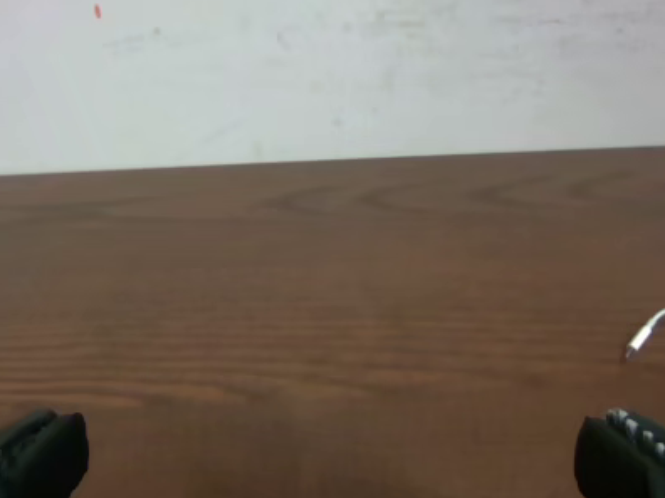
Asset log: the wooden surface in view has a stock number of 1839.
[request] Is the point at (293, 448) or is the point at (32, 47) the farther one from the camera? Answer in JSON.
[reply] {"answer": "point at (32, 47)"}
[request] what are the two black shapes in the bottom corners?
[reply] the gripper's fingers
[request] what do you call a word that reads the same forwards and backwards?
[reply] It's called a palindrome.
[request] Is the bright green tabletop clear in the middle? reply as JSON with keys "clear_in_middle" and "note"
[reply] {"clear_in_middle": true, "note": "the tabletop is brown, not green"}
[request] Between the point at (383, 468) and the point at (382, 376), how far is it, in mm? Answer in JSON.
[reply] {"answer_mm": 65}
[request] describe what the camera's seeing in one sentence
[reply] A mostly bare wood-grain surface with a pale, scuffed area behind it, a thin white thing with a metallic tip poking in at the right, and dark gripper fingers in the bottom corners.
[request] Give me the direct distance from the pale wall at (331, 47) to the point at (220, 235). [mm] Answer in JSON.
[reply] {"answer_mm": 226}
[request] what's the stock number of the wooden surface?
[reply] 1839
